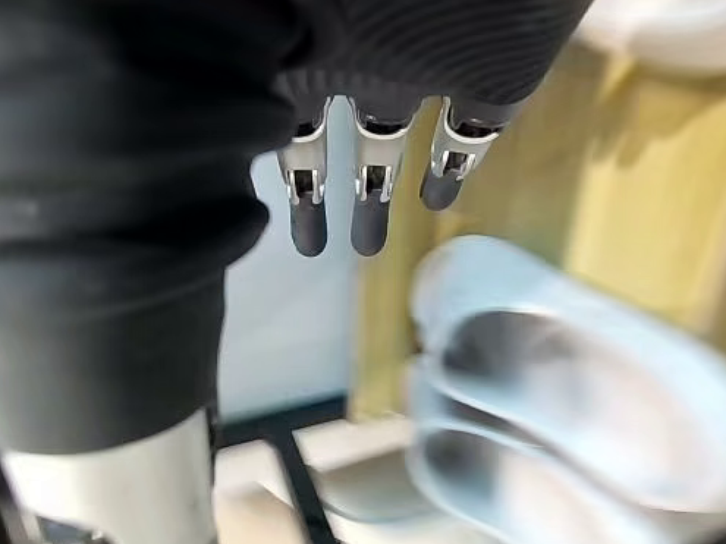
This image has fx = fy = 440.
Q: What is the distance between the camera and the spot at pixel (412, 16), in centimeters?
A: 6.0
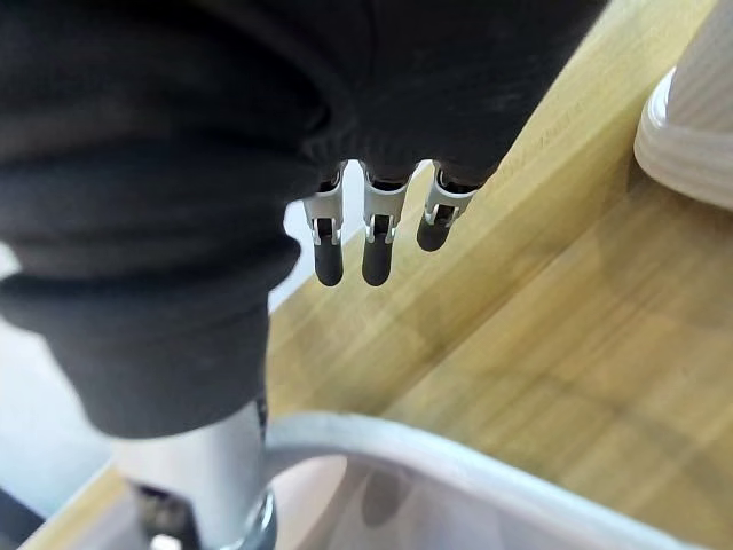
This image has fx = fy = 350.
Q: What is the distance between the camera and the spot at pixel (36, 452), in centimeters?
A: 14.5
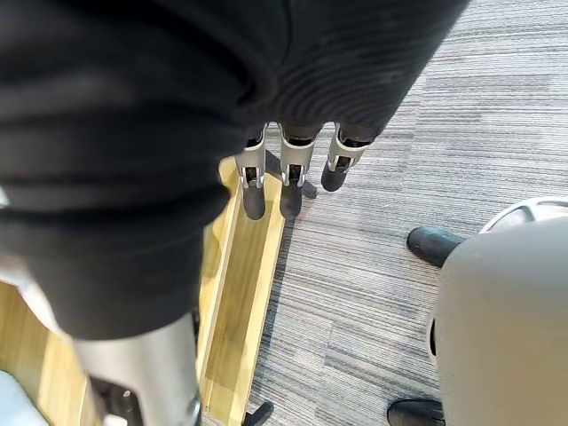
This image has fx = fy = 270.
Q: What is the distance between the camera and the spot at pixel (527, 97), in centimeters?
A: 43.4
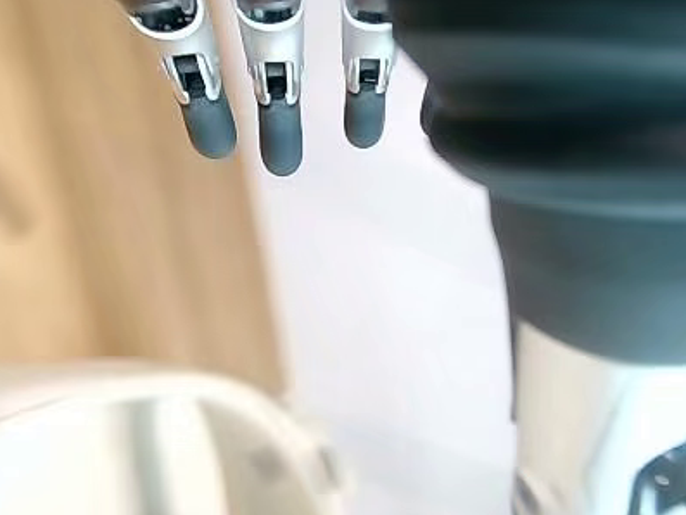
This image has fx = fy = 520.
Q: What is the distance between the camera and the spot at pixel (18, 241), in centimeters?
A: 14.1
